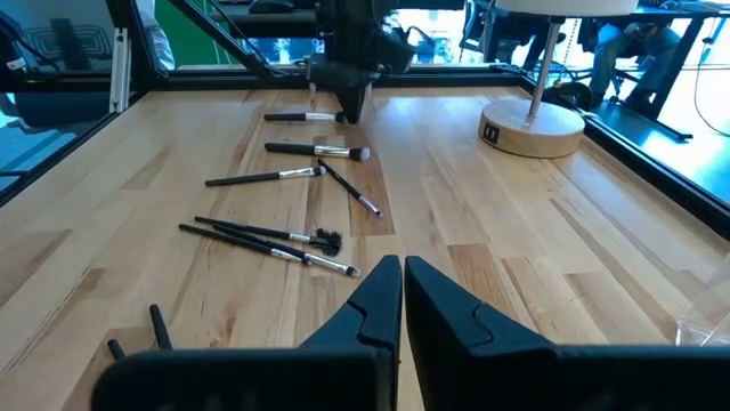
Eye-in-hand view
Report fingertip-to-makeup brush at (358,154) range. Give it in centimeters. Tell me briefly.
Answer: About 37.7 cm straight-line.
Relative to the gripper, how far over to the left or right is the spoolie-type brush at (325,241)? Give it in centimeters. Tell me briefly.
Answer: Estimate: 5.3 cm left.
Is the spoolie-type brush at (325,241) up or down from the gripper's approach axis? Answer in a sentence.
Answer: The gripper should go down.
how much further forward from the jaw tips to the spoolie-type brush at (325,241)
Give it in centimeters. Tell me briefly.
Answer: 21.1 cm.
